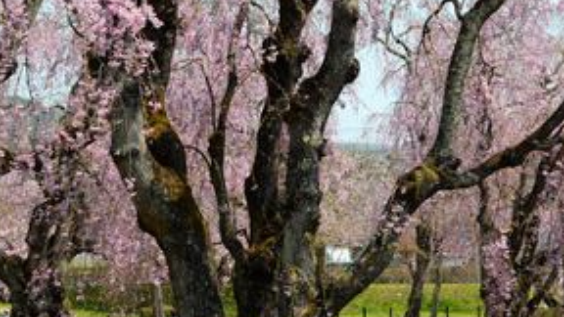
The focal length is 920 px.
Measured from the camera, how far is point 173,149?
32.6 feet

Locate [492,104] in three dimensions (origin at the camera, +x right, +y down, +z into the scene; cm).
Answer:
(486, -123, 2086)

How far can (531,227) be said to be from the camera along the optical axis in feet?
82.2

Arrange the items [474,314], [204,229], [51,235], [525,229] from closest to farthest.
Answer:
[204,229]
[51,235]
[525,229]
[474,314]

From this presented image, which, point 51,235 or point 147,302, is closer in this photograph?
point 51,235

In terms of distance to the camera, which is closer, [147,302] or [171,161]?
[171,161]

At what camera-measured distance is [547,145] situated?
10556mm

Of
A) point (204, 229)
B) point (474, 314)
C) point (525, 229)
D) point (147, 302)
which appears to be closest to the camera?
point (204, 229)

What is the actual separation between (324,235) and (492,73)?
19.1 ft

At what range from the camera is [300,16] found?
10900mm

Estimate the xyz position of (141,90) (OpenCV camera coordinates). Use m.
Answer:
(-1.37, -0.67, 9.17)

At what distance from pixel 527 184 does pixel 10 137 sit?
693 inches

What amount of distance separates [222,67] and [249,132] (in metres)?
4.77

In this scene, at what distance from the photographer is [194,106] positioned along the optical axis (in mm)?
16154

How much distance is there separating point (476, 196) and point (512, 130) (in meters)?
4.30

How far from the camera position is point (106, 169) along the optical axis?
15354 mm

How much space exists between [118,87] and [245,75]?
5016 millimetres

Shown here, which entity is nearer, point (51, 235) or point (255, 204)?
point (255, 204)

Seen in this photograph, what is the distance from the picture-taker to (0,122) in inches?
599

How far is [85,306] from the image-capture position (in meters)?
52.6

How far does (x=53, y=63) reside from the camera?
574 inches

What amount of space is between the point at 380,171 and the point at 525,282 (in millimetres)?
11843

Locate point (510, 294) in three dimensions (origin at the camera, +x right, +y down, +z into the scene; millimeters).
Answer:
(6175, 3686, 24703)
